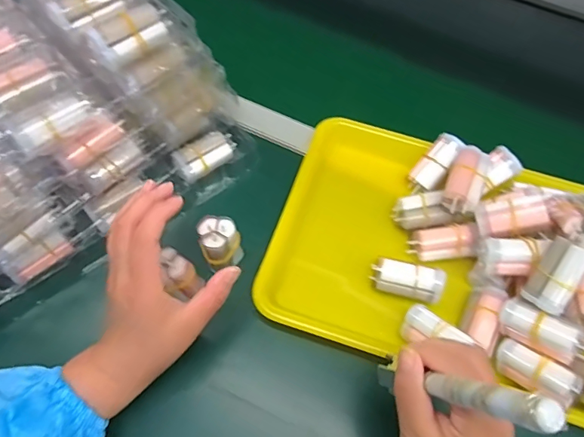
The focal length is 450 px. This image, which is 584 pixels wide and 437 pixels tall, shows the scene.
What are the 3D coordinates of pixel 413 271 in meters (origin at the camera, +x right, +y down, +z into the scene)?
(0.117, 0.051, 0.438)

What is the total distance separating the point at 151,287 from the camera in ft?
1.11

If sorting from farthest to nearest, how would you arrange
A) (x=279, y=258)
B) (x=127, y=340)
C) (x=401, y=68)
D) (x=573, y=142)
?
(x=401, y=68) → (x=573, y=142) → (x=279, y=258) → (x=127, y=340)

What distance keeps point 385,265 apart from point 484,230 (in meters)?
0.10

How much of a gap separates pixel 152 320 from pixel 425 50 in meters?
1.48

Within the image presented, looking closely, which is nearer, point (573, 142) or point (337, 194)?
point (337, 194)

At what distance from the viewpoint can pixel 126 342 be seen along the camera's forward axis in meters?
0.35

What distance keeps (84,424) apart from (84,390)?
2.4cm

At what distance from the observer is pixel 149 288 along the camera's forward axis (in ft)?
1.11

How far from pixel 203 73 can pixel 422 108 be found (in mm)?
1353

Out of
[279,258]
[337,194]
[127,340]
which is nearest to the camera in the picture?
[127,340]

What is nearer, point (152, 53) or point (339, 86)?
point (152, 53)

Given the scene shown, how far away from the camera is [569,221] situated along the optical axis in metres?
0.42

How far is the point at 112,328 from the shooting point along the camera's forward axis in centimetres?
34.8

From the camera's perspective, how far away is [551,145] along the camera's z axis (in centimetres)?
141.6

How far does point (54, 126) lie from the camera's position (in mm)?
372

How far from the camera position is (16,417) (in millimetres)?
318

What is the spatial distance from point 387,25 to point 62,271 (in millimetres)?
1473

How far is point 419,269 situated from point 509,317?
8.8 centimetres

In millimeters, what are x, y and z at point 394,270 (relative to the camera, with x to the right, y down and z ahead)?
(99, 51, 440)

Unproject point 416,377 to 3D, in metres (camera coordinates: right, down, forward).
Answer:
(0.084, 0.108, 0.306)

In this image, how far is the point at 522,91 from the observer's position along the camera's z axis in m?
1.44

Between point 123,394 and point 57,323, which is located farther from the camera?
point 57,323
